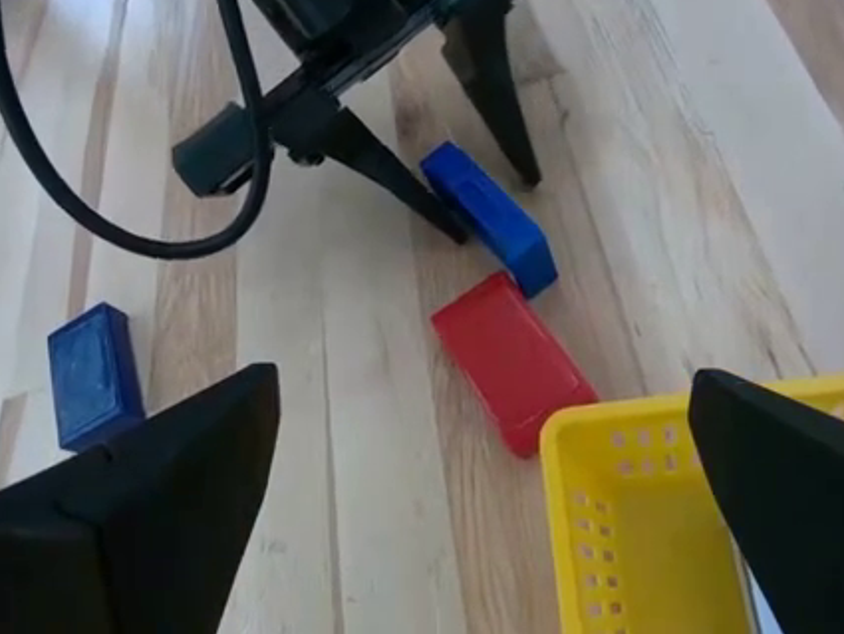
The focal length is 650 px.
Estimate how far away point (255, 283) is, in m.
0.303
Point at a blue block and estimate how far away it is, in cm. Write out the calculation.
Pixel: (509, 231)
Edge pixels: (437, 151), (551, 284)
Span in pixels = sqrt((551 - 437)**2 + (284 - 151)**2) = 175 px
Physical span ~ 7.0 cm
Depth = focal length * physical span / span in pixels = 650 * 7.0 / 175 = 26.0 cm
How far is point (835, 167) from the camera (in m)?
0.240
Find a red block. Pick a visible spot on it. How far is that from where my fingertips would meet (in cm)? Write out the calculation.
Where the fingertips would meet: pixel (491, 395), depth ~ 10.9 cm
Red block: pixel (527, 378), depth ~ 22.6 cm
Forward = object depth - fingertip depth = 22.6 - 10.9 = 11.7 cm
Right of the fingertips ~ 2.4 cm
Down from the fingertips ~ 1.4 cm
Distance = sqrt(forward**2 + right**2 + down**2) = sqrt(11.7**2 + 2.4**2 + 1.4**2) = 12.0 cm
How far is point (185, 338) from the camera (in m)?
0.302
